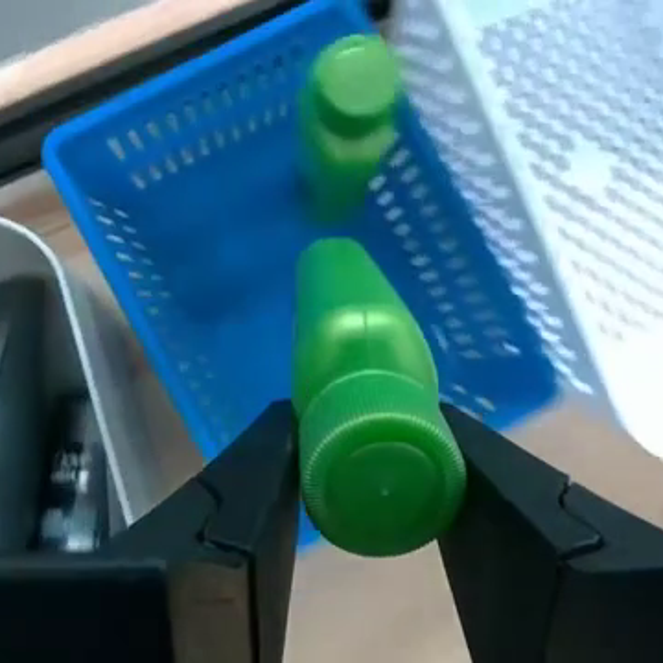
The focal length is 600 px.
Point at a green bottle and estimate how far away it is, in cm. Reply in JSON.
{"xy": [352, 89], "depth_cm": 15.2}
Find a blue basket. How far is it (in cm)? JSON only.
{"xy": [172, 162], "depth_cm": 23.0}
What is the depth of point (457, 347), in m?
0.24
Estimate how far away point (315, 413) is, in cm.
8.4
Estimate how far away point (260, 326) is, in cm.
24.5
